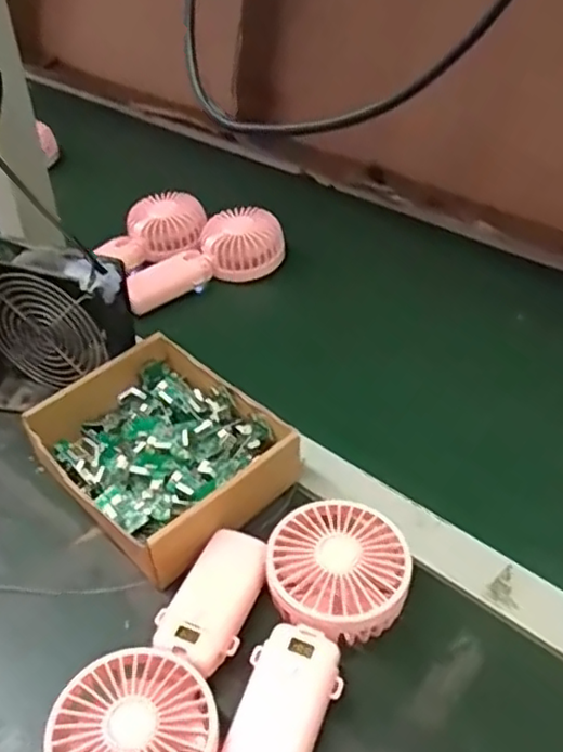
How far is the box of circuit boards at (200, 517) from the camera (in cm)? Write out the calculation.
Edge pixels: (102, 365), (238, 528)
True span ≈ 16.0 cm
Apparent span = √((238 - 102)² + (528 - 365)²) = 212 px
Focal length ≈ 710 px
Depth = focal length × true span / apparent span = 710 × 16.0 / 212 = 53.6 cm
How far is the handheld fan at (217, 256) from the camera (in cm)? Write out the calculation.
Edge pixels: (126, 281), (284, 233)
True span ≈ 17.0 cm
Apparent span = √((284 - 126)² + (281 - 233)²) = 165 px
Depth = focal length × true span / apparent span = 710 × 17.0 / 165 = 73.2 cm
